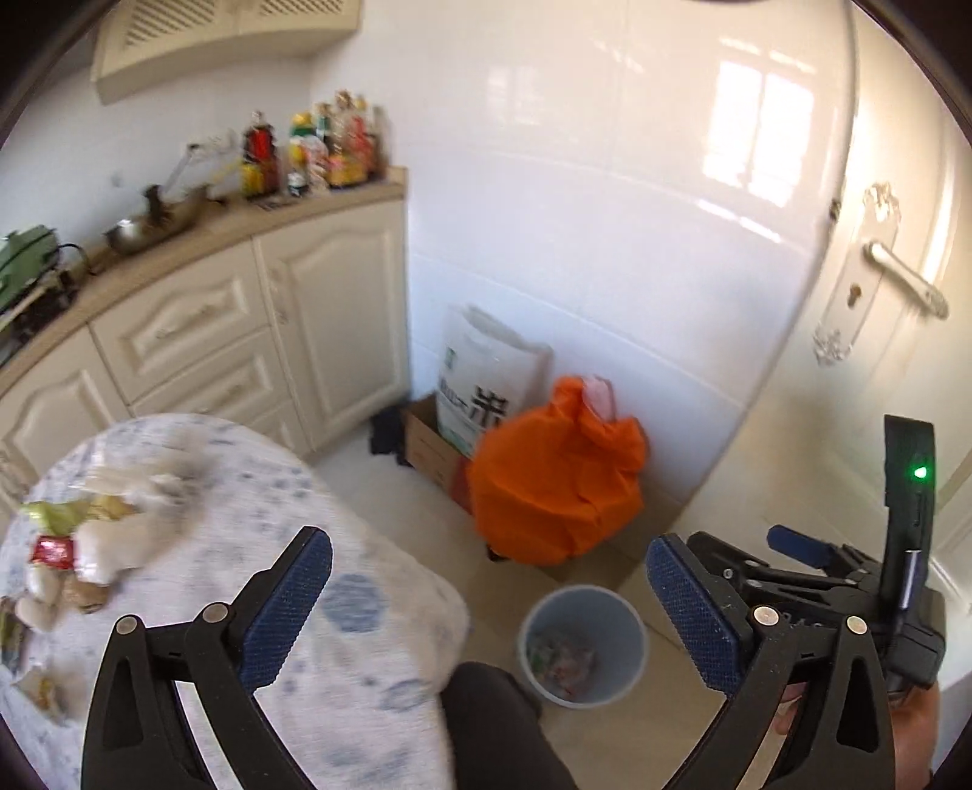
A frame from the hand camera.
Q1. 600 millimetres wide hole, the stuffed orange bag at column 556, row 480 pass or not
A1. Yes.

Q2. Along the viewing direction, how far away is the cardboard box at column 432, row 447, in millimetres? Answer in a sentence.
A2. The cardboard box at column 432, row 447 lies at roughly 1000 millimetres from the camera.

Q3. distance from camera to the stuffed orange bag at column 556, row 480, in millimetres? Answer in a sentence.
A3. Relative to the camera, the stuffed orange bag at column 556, row 480 sits at a depth of 715 millimetres.

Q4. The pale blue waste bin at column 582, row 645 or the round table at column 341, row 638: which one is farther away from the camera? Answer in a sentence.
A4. Between the pale blue waste bin at column 582, row 645 and the round table at column 341, row 638, the object deeper in the scene is the pale blue waste bin.

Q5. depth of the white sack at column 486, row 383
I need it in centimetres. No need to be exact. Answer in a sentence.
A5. In camera coordinates, the white sack at column 486, row 383 has a depth of 81 centimetres.

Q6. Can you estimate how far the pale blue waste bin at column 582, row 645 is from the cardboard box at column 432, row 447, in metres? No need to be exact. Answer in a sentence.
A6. In the real scene, the cardboard box at column 432, row 447 and the pale blue waste bin at column 582, row 645 are separated by 0.63 metres, point to point.

